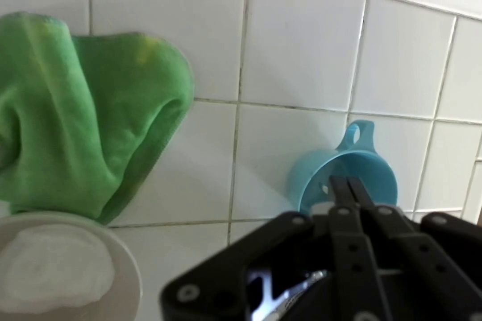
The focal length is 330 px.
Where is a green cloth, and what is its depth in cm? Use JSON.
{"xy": [98, 90], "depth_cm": 23.9}
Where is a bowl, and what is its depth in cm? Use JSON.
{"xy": [116, 308], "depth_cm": 28.7}
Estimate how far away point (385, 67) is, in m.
0.326
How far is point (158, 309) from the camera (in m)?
0.078
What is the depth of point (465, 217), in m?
0.428
